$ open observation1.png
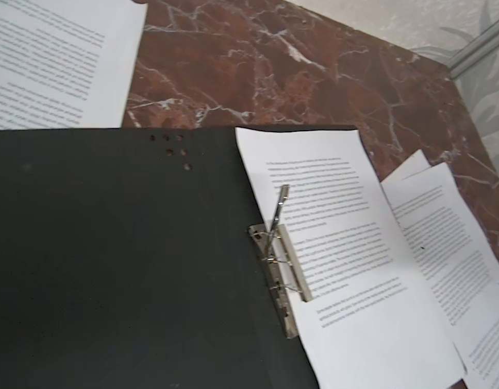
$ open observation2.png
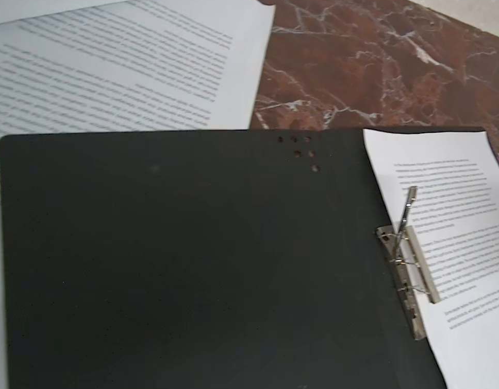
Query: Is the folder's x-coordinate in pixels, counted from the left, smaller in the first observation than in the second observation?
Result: yes
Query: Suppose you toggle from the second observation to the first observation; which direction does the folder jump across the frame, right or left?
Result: left
